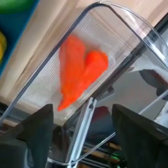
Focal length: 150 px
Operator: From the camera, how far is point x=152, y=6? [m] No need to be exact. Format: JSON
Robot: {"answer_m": 0.25}
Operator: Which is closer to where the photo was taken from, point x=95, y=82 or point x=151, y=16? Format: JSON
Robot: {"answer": "point x=151, y=16"}
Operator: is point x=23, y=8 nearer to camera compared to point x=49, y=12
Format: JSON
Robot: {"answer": true}
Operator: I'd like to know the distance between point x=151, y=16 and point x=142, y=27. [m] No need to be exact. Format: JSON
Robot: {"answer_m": 0.13}
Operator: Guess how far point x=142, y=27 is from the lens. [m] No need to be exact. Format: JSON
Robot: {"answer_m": 0.16}
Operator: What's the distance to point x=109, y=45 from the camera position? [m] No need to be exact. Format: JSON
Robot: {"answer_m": 0.27}
